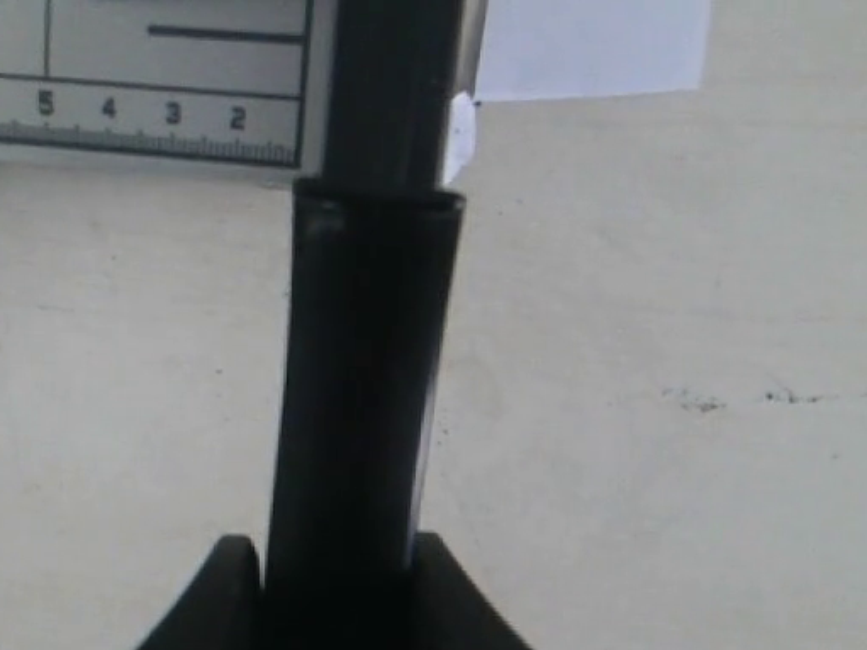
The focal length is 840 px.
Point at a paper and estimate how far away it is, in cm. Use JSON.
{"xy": [592, 50], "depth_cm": 15.0}
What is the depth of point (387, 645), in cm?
10.3
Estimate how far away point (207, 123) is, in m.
0.125
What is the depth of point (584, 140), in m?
0.153
